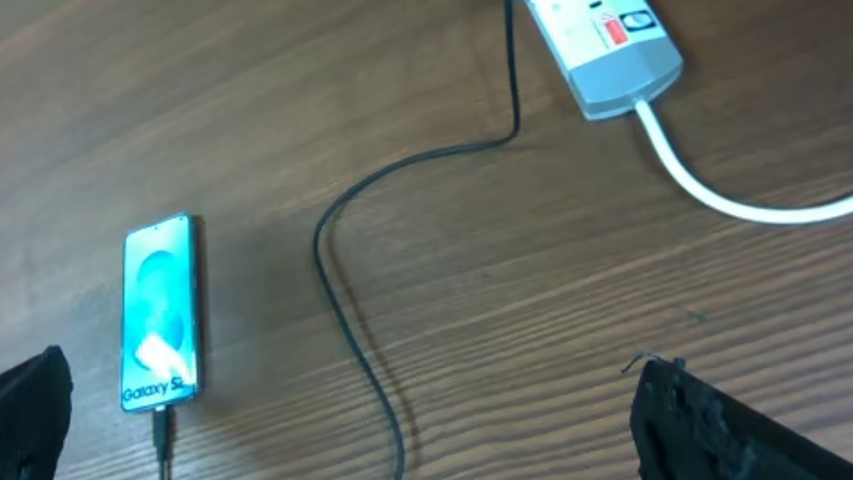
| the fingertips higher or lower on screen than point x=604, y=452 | higher |
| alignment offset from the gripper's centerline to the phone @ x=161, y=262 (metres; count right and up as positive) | (-0.156, -0.189) |
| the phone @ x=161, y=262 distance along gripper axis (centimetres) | 32.2 |
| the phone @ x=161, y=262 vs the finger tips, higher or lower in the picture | higher |
